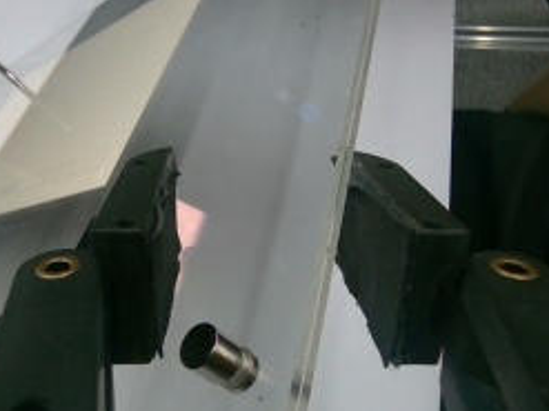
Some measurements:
<question>Which one is deeper in the image, point (x=527, y=225) or point (x=463, y=27)? Tell me briefly.</question>
<answer>Point (x=463, y=27) lies farther out.</answer>
<question>camera to point (x=381, y=56) distance pls
Tell me briefly.</question>
<answer>The camera is 13.0 inches from point (x=381, y=56).</answer>
<question>What's the depth to point (x=416, y=207)? Tell me briefly.</question>
<answer>3.4 inches.</answer>
<question>Going by depth from the camera, is point (x=494, y=45) the nearer one relative to point (x=414, y=141)?</question>
<answer>no</answer>
<question>What's the distance from my viewpoint to point (x=458, y=336)? Tell me briefly.</question>
<answer>Roughly 3.1 inches.</answer>
<question>Judging from the image, how far is point (x=494, y=45) from point (x=416, y=207)? Tell me briefly.</question>
<answer>They're about 56.3 inches apart.</answer>
